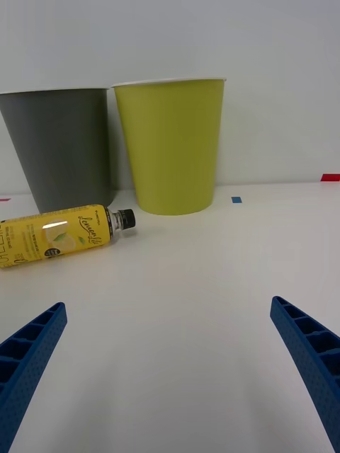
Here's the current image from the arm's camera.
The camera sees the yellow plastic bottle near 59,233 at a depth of 38.2 centimetres.
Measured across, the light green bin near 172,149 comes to 16.8 centimetres.
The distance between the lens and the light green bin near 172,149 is 46.4 centimetres.
